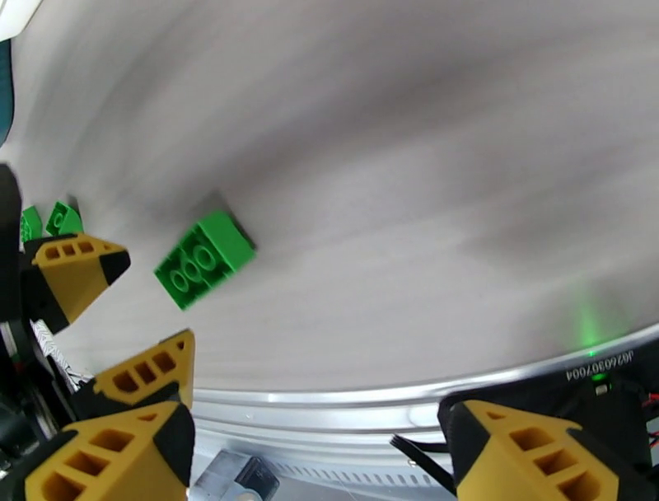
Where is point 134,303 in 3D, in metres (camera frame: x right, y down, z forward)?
(-0.168, 0.043, 0.266)

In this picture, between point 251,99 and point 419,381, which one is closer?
point 251,99

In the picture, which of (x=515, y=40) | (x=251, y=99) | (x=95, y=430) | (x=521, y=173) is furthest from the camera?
(x=251, y=99)

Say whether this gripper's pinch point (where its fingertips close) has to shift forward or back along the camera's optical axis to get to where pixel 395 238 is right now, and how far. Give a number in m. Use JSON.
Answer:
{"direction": "forward", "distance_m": 0.059}

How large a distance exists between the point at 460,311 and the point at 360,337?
57 mm

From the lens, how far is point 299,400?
23.0cm

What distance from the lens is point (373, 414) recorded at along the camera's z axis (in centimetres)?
20.9

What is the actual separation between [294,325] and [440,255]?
0.310 feet

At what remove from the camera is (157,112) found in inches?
6.61

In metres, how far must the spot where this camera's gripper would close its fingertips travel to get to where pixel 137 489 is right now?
0.058

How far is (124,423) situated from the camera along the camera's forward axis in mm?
70

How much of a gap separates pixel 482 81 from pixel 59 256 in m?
0.217

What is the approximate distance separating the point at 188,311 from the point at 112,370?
12.0cm

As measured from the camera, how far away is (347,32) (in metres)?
0.116

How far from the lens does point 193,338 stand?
15.7 centimetres

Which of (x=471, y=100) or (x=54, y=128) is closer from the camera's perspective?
(x=471, y=100)

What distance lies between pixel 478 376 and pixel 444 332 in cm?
3.5

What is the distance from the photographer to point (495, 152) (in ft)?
0.382

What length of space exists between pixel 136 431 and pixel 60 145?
0.932 ft

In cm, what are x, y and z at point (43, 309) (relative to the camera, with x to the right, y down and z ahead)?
(-16.3, 3.2, 14.2)

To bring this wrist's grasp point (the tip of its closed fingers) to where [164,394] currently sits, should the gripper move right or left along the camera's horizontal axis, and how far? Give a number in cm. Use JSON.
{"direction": "left", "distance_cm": 7.0}

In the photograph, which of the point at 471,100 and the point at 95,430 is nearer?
the point at 95,430

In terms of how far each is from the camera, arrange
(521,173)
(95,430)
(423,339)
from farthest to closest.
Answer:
1. (423,339)
2. (521,173)
3. (95,430)

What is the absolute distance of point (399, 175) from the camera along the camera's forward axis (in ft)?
0.447

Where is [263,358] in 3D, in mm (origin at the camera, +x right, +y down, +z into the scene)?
(-43, 69, 222)

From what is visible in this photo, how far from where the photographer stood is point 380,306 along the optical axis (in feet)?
0.553

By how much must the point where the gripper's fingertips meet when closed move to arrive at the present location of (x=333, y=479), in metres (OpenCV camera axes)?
(0.002, 0.163, 0.185)
